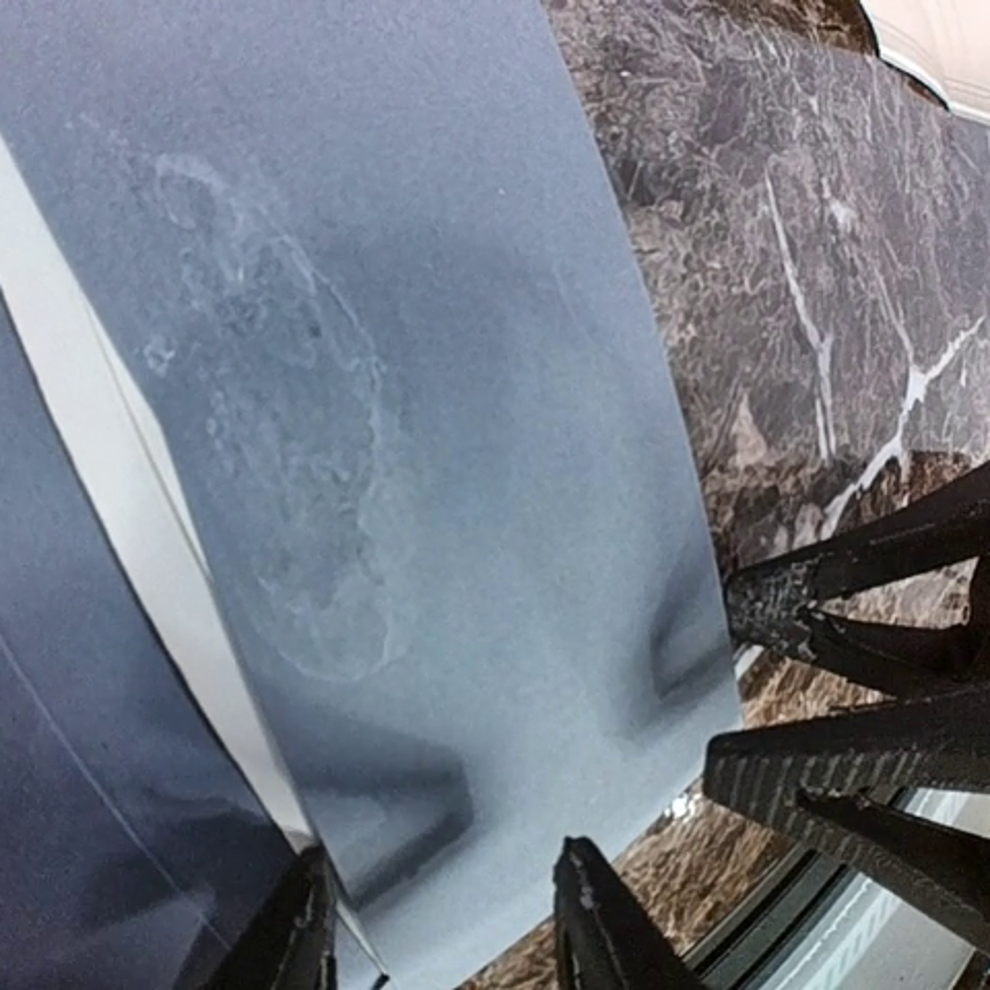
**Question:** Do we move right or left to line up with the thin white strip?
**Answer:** Left.

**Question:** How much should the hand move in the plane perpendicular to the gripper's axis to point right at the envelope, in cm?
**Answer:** 0.5 cm left / 5.9 cm up.

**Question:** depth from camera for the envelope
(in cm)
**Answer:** Roughly 9.5 cm.

